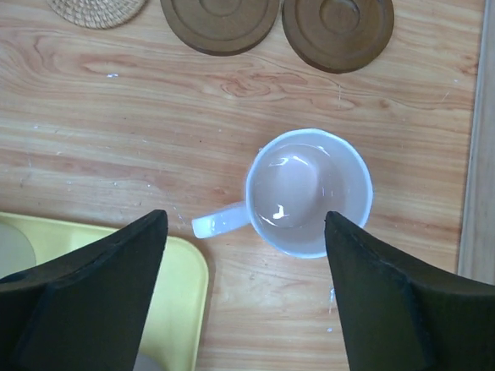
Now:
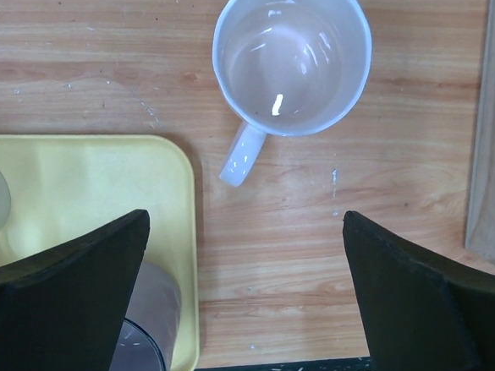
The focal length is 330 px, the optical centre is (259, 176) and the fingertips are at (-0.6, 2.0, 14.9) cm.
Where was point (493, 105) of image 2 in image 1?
[472, 250]
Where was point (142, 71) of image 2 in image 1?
[180, 181]
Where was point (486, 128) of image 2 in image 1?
[466, 268]
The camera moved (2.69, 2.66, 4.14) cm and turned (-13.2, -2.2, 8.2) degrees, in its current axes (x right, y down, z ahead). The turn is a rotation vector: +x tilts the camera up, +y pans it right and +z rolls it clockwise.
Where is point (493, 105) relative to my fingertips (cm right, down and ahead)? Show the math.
In image 1: (472, 250)
Lens distortion: small
Corrected for the turn = (472, 250) rotated by (13.2, 2.2, -8.2) degrees = (490, 142)
Disparity in y = 142 − 105 = 37 px
Pixels from centre = 142 − 176 = -34 px
Depth = (focal length × move down − pixels from centre × move ahead) ÷ disparity = (330 × 2.66 − (-34) × 4.14) ÷ 37 = (877.8 − (-140.76)) ÷ 37 = 1018.56 ÷ 37 = 27.5 cm
Right of the camera ≈ 19.8 cm
Down from the camera ≈ -6.1 cm
Offset = (right, down, depth) − fingertips = (19.8, -6.1, 27.5) − (-0.6, 2.0, 14.9) = (20.4, -8.1, 12.6) cm
Would closing now pinch that exact spot? no
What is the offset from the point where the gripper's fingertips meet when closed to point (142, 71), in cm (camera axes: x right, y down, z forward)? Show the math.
In image 1: (180, 181)
Lens distortion: small
Corrected for the turn = (180, 181) rotated by (13.2, 2.2, -8.2) degrees = (188, 115)
Disparity in x = 188 − 142 = 46 px
Pixels from centre = 188 − 259 = -71 px
Depth = (focal length × move right − pixels from centre × move ahead) ÷ disparity = (330 × 2.69 − (-71) × 4.14) ÷ 46 = (887.7 − (-293.94)) ÷ 46 = 1181.64 ÷ 46 = 25.7 cm
Right of the camera = (x − centre x) × depth ÷ focal length = (142 − 259) × 25.7 ÷ 330 = -9.1 cm
Down from the camera = (y − centre y) × depth ÷ focal length = (71 − 176) × 25.7 ÷ 330 = -8.2 cm
Offset = (right, down, depth) − fingertips = (-9.1, -8.2, 25.7) − (-0.6, 2.0, 14.9) = (-8.5, -10.2, 10.8) cm
Would closing now pinch that exact spot? no
